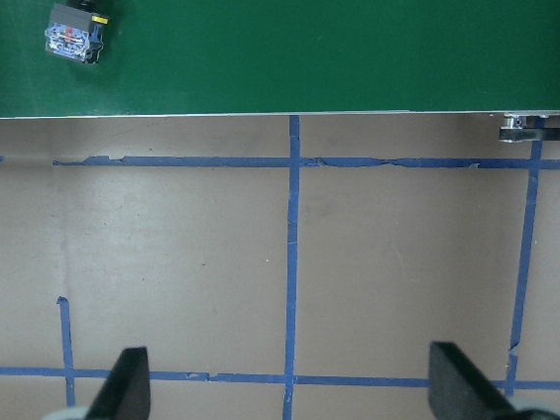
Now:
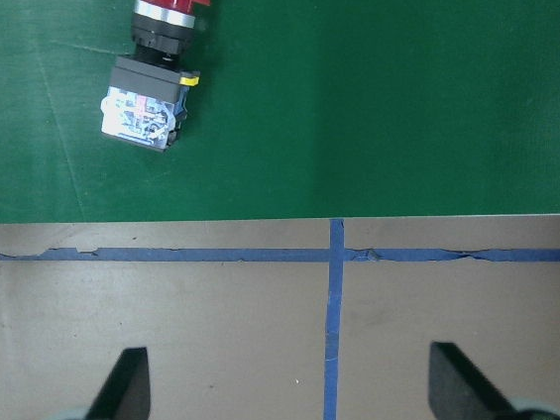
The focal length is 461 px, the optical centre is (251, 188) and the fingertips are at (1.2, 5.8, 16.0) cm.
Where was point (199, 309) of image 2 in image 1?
[196, 202]
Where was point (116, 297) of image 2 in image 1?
[136, 193]
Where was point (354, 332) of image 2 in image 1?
[308, 221]
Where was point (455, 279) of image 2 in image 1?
[381, 181]
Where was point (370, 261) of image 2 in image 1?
[319, 166]
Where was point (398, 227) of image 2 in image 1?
[338, 141]
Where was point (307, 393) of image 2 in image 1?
[274, 270]
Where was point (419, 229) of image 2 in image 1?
[354, 142]
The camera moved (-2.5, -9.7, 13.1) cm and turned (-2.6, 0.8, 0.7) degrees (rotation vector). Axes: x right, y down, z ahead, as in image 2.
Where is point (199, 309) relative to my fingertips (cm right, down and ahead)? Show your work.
In image 1: (196, 202)
Lens distortion: small
With the camera's turn undone = (196, 202) rotated by (2.6, -0.8, -0.7) degrees = (190, 182)
Disparity in y = 182 - 309 = -127 px
Pixels from centre = 182 - 188 = -6 px
Depth = (focal length * move down - pixels from centre * move ahead) / disparity = (461 * (-9.7) - (-6) * 13.1) / (-127) = (-4471.7 - (-78.6)) / (-127) = -4393.1 / (-127) = 34.6 cm
Right of the camera = (x - centre x) * depth / focal length = (199 - 251) * 34.6 / 461 = -3.9 cm
Down from the camera = (y - centre y) * depth / focal length = (309 - 188) * 34.6 / 461 = 9.1 cm
Offset = (right, down, depth) - fingertips = (-3.9, 9.1, 34.6) - (1.2, 5.8, 16.0) = (-5.1, 3.3, 18.6) cm
Is that point where the fingertips would close? no
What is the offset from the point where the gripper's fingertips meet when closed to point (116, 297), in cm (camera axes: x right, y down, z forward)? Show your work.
In image 1: (136, 193)
Lens distortion: small
With the camera's turn undone = (136, 193) rotated by (2.6, -0.8, -0.7) degrees = (129, 174)
Disparity in y = 174 - 297 = -123 px
Pixels from centre = 174 - 188 = -14 px
Depth = (focal length * move down - pixels from centre * move ahead) / disparity = (461 * (-9.7) - (-14) * 13.1) / (-123) = (-4471.7 - (-183.4)) / (-123) = -4288.3 / (-123) = 34.9 cm
Right of the camera = (x - centre x) * depth / focal length = (116 - 251) * 34.9 / 461 = -10.2 cm
Down from the camera = (y - centre y) * depth / focal length = (297 - 188) * 34.9 / 461 = 8.3 cm
Offset = (right, down, depth) - fingertips = (-10.2, 8.3, 34.9) - (1.2, 5.8, 16.0) = (-11.4, 2.5, 18.9) cm
Is that point where the fingertips would close? no
